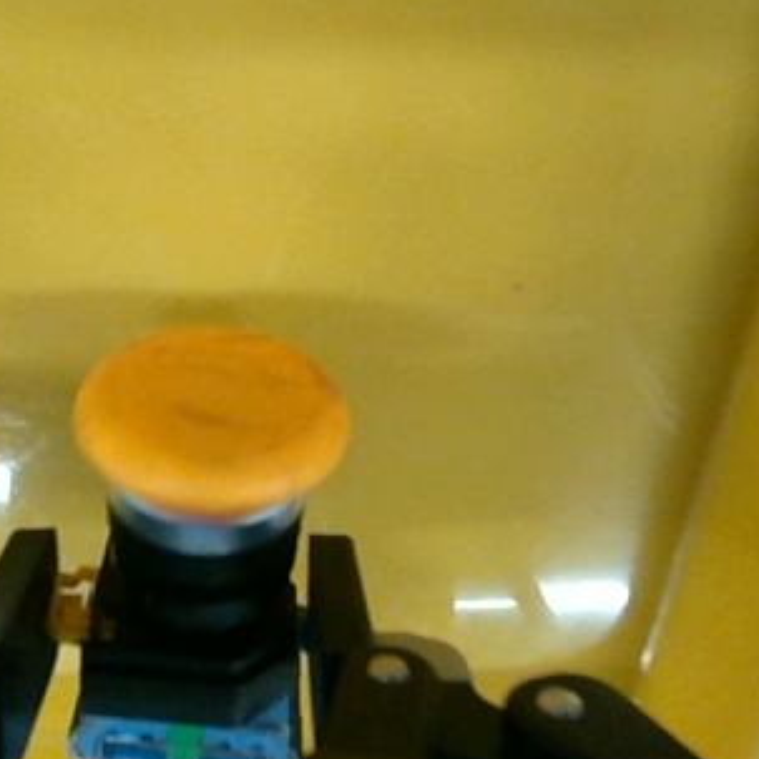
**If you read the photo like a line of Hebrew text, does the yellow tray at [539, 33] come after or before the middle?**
Before

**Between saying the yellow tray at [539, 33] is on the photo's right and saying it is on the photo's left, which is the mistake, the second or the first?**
The second

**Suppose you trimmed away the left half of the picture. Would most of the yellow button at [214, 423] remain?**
No

